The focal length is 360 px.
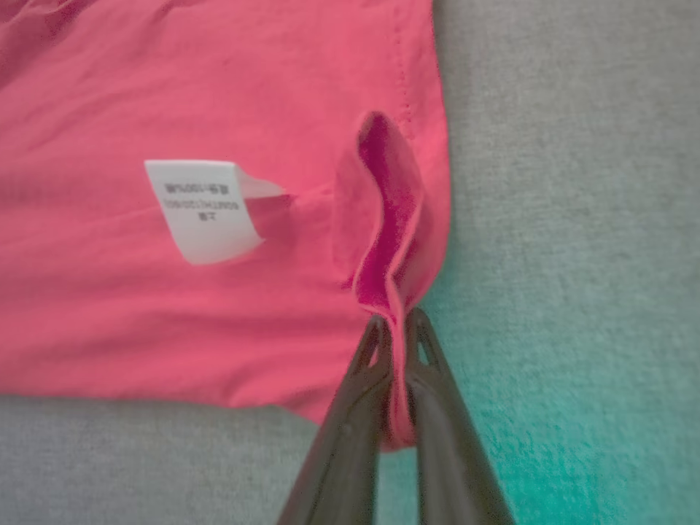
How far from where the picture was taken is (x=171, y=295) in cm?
13.4

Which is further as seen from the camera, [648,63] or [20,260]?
[20,260]

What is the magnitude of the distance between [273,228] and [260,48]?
0.089 m

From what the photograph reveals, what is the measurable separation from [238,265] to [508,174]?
0.312 feet

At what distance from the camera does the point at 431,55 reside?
0.132 meters

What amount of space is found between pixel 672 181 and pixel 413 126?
8.3cm

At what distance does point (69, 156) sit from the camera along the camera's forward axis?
171 millimetres

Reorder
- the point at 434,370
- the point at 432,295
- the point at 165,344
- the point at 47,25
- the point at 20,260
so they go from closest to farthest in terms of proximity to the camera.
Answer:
the point at 434,370 → the point at 432,295 → the point at 165,344 → the point at 20,260 → the point at 47,25

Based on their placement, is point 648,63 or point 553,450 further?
point 648,63

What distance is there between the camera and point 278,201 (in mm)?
129

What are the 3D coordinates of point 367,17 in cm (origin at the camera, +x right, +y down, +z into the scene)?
(0.7, -9.9, 15.1)

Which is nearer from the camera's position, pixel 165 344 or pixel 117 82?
pixel 165 344

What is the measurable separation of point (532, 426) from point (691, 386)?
0.043 metres

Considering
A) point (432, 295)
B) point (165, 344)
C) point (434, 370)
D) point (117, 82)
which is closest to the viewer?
point (434, 370)

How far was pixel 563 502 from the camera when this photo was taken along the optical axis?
0.084 meters

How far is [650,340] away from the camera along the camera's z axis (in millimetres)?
86

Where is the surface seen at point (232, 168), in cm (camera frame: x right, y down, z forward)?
(-3.0, -2.4, 9.8)

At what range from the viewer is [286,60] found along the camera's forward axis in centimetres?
15.8

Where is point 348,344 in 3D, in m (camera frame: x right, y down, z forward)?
(-0.001, 0.026, 0.111)

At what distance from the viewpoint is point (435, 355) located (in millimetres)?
80

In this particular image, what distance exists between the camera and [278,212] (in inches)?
5.06

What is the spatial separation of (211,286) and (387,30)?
0.384 feet

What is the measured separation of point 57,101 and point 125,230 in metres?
0.095
